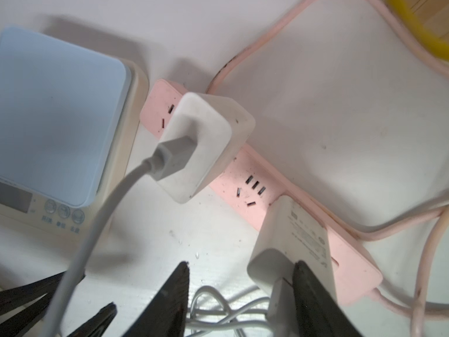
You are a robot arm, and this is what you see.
Query: To tow the white charger block at pixel (210, 119) farther from the white adapter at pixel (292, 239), which way should the robot drag it, left or right?
Result: left
Query: Turning the picture 90 degrees clockwise into portrait, which half would hold the scale at pixel (40, 191), the bottom or top?
Result: top
Query: Printing this photo line by line beginning at the top, would the white adapter start printing later than the white charger block at pixel (210, 119)?
Result: yes
Query: Sliding the white adapter straight sideways out of the frame, which way is the shorter trip, left or right?
Result: right
Query: Adding atmospheric haze in post, where far objects fade toward gray, which of the power strip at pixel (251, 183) or the white charger block at pixel (210, 119) would fade more toward gray?
Result: the power strip
Query: If a point cloud filter discards everything nearer than a cutoff distance, which of the white charger block at pixel (210, 119) or the power strip could survive while the other is cut?
Result: the power strip
